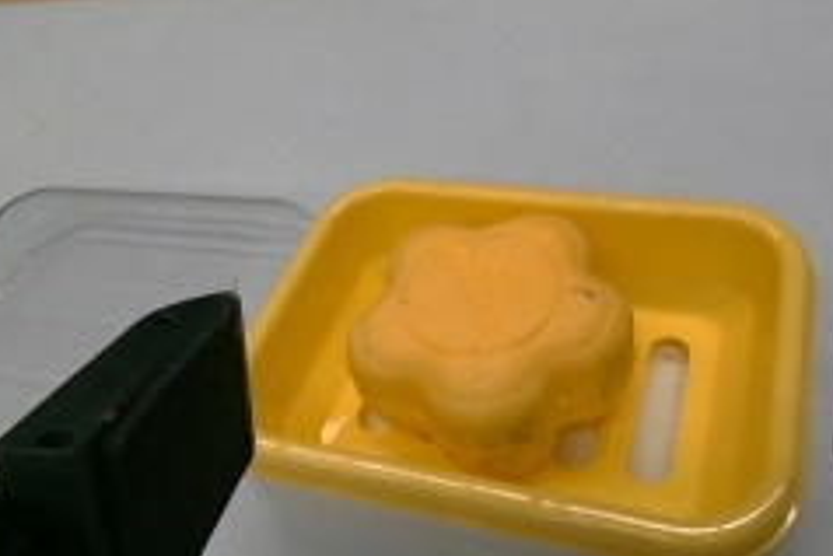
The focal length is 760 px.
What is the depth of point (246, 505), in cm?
19.8
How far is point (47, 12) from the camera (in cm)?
42.8
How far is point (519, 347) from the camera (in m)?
0.159
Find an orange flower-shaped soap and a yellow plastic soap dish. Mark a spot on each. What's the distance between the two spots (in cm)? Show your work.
Orange flower-shaped soap: pixel (491, 337), depth ≈ 16.1 cm
Yellow plastic soap dish: pixel (768, 319), depth ≈ 17.1 cm
Difference across the image ≈ 6.3 cm
Depth difference = 17.1 - 16.1 = 1.0 cm
Total distance = √(difference across the image² + depth difference²) = √(6.3² + 1.0²) = 6.4 cm
